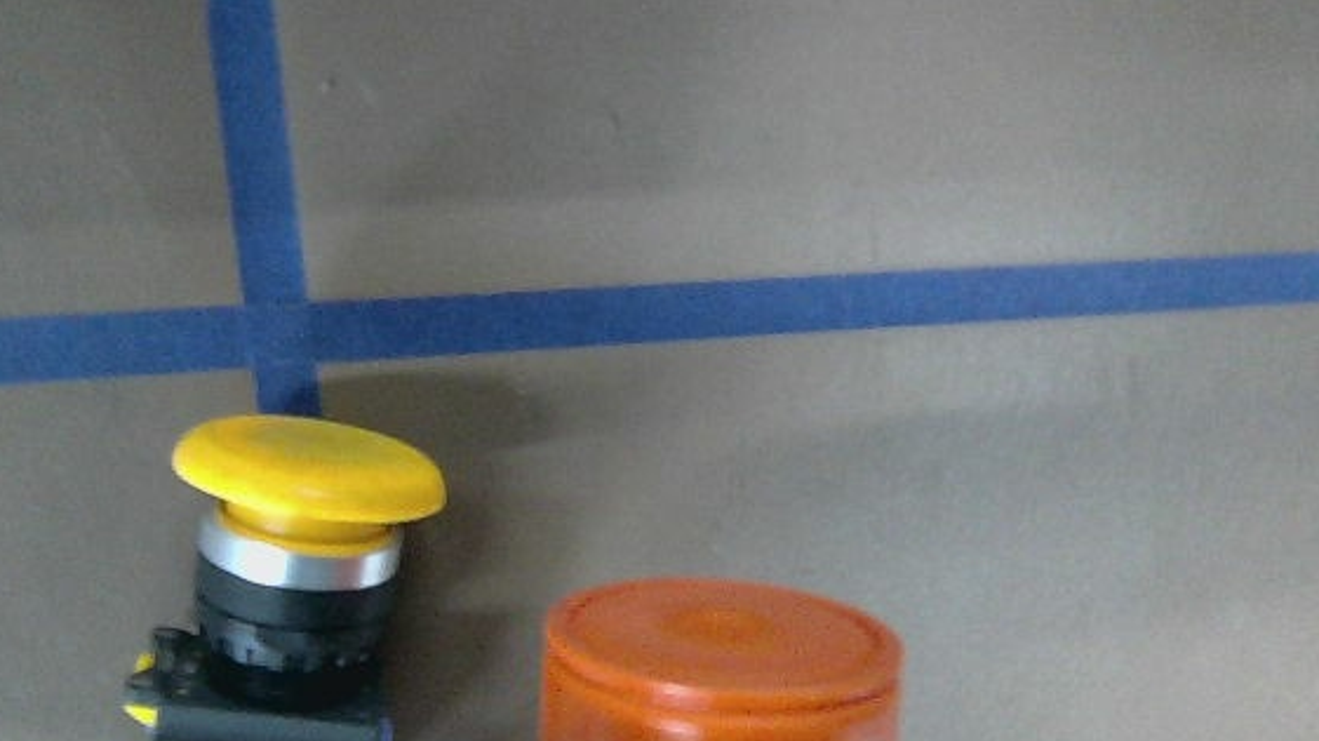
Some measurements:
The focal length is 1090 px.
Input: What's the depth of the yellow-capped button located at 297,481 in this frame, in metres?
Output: About 0.151m
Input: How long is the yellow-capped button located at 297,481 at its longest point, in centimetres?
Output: About 3.6cm
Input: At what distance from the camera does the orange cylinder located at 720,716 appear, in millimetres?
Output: About 124mm
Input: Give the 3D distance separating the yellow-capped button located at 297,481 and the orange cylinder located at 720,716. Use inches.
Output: About 2.7in
